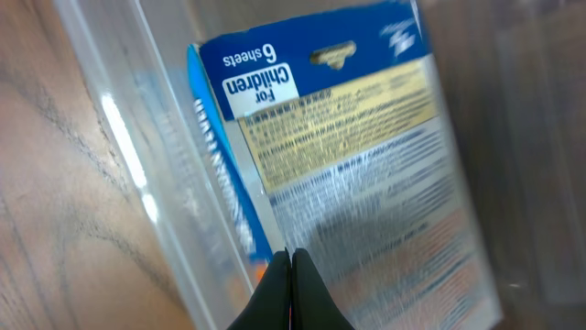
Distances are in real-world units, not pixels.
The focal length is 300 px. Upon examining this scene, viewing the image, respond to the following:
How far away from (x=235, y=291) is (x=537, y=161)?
7.59 inches

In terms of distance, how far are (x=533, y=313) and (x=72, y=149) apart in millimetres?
295

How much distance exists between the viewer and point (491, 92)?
0.16 metres

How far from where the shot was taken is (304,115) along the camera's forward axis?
0.393ft

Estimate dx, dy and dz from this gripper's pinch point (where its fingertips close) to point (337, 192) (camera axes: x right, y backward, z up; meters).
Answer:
(0.021, -0.034, 0.023)

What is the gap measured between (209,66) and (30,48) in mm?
129

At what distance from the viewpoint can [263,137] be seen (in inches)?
4.56

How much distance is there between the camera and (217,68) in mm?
107

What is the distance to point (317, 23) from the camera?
117 millimetres

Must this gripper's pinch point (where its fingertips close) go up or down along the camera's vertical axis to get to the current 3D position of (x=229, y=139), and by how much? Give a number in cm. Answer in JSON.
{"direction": "up", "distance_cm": 4.4}

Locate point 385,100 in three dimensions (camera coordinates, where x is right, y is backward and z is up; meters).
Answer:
(0.042, -0.131, 0.028)

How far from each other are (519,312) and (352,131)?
16.7 centimetres

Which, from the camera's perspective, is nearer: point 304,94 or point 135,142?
point 304,94

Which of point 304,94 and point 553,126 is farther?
point 553,126

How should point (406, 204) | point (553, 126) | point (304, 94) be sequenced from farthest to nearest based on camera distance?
point (553, 126) → point (406, 204) → point (304, 94)

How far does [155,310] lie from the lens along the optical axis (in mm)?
184

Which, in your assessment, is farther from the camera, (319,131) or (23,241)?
(23,241)

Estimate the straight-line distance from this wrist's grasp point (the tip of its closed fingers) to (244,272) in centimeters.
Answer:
9.5

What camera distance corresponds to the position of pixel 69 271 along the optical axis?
180mm

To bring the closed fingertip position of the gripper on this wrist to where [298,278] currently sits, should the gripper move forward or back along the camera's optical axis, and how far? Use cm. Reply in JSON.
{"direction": "back", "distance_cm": 2.2}

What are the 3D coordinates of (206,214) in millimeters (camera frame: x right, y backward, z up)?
(-49, -175, -30)

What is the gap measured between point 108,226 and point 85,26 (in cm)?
11.4

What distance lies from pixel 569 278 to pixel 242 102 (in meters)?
0.22

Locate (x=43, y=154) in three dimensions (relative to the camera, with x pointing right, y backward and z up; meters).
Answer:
(-0.142, -0.170, 0.005)

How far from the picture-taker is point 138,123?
167 mm

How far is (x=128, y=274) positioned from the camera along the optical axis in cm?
18.1

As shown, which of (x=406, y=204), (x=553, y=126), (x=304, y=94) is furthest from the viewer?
(x=553, y=126)
